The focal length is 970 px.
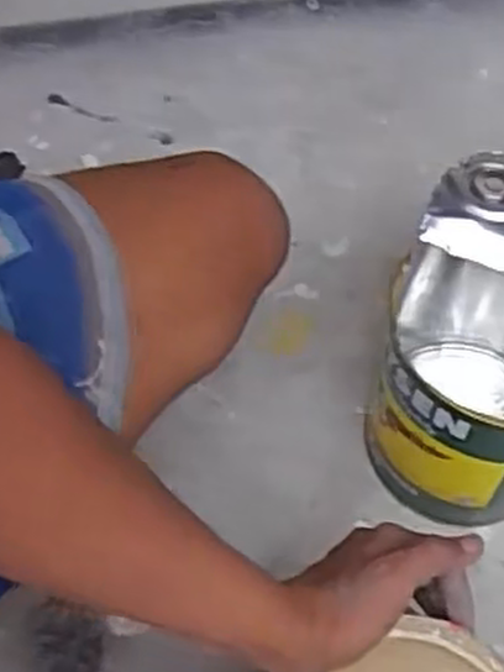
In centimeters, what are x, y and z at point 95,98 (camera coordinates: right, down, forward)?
(-16.3, -24.9, 101.2)

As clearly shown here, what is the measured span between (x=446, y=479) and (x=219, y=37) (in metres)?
0.557

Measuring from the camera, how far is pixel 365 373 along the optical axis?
88.6 centimetres

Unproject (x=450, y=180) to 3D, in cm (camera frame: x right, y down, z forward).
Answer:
(15.1, -11.9, 73.3)

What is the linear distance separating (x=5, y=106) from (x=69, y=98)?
0.218 feet

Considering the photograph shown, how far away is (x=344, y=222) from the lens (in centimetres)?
94.2

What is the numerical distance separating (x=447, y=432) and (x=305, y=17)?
57.2cm

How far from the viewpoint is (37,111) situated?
1014 mm

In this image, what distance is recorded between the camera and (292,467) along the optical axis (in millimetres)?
839

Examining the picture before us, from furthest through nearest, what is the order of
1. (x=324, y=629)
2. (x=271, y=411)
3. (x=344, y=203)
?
(x=344, y=203)
(x=271, y=411)
(x=324, y=629)

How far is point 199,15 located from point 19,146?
0.836ft

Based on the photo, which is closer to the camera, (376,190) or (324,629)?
(324,629)

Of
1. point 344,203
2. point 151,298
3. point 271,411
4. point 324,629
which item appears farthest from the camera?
point 344,203

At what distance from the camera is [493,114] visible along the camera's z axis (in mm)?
1003

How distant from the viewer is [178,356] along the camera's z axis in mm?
669

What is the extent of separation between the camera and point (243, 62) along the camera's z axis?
1.027m

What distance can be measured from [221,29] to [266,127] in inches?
5.61

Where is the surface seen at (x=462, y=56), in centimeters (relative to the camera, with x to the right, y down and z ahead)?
(22.9, -30.4, 103.7)

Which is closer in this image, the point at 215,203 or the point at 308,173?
the point at 215,203

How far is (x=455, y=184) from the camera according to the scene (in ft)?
2.397

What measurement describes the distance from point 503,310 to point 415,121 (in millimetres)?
258

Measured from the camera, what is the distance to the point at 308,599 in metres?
0.551

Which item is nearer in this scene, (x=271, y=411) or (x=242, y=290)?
(x=242, y=290)
